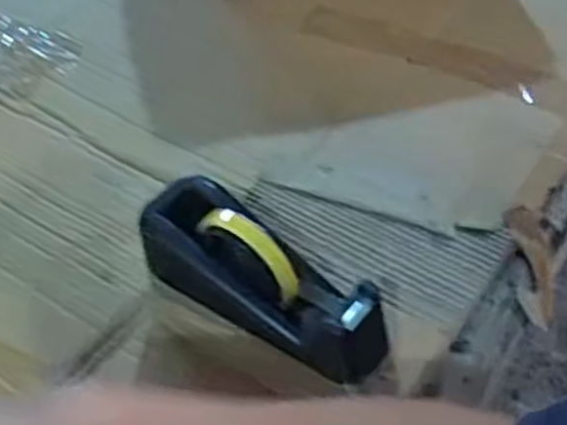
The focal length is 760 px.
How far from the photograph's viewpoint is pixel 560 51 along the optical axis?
874 mm

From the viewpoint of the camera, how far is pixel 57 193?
71.6cm

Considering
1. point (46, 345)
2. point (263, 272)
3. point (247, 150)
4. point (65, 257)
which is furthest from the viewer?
point (247, 150)

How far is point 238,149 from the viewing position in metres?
0.735

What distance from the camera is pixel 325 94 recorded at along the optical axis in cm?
84.8

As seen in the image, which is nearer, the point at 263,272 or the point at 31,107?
the point at 263,272

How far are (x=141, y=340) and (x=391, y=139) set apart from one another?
28.8 centimetres

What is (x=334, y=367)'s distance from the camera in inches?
20.08

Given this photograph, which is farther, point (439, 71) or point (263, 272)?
point (439, 71)

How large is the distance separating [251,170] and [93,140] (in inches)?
6.63

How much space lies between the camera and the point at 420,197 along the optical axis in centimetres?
66.9

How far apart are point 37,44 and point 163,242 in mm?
419

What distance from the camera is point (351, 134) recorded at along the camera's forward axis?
717 mm

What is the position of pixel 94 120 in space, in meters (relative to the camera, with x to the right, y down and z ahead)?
(-0.192, -0.094, 0.782)

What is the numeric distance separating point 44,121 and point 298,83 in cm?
27.2

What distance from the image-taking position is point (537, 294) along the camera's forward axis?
0.625 m

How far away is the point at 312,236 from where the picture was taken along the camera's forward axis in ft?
2.146

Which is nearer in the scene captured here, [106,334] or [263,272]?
[263,272]

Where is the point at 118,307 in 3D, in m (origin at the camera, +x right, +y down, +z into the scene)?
(-0.133, 0.077, 0.621)

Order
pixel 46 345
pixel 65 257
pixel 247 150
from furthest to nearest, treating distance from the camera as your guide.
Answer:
pixel 247 150, pixel 65 257, pixel 46 345

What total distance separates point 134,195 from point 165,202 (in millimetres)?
162

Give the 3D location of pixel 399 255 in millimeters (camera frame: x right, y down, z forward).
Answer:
(98, 37, 638)

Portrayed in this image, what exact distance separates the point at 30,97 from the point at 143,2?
7.33 inches
